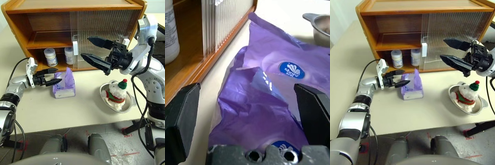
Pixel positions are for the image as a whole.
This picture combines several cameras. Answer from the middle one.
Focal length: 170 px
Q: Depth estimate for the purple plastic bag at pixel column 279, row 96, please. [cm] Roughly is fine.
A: 12 centimeters
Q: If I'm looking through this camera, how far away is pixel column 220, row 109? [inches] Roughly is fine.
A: 5 inches
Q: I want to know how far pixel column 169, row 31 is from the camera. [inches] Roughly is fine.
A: 8 inches
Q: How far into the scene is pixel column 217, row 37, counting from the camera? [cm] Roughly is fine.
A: 22 centimeters
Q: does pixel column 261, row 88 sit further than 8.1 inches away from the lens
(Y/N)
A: N
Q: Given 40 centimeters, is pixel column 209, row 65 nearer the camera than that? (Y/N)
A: Y
